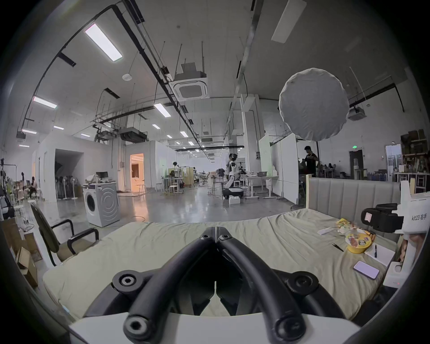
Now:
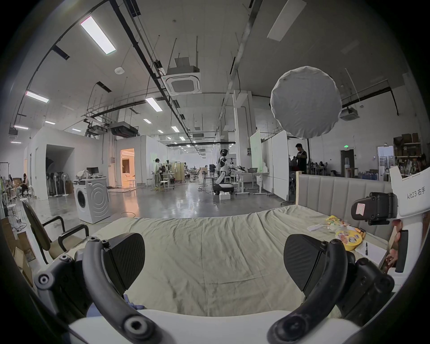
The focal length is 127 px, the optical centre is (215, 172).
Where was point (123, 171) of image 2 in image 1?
[133, 176]
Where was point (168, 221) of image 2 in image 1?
[179, 226]
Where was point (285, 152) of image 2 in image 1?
[294, 155]
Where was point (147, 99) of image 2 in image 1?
[155, 104]
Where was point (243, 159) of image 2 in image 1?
[252, 163]
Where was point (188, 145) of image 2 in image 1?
[197, 150]
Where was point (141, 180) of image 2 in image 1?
[151, 184]
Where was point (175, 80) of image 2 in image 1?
[183, 86]
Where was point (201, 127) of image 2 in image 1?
[209, 132]
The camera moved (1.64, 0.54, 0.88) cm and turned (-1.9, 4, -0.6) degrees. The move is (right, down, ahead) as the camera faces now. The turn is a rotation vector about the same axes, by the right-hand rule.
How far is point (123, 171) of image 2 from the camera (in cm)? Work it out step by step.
In image 1: (133, 176)
Lens distortion: too large to triangulate
Estimated depth ~ 639.1 cm
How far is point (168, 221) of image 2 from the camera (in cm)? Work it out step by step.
In image 1: (179, 226)
Lens distortion: too large to triangulate
Estimated depth ~ 105.1 cm
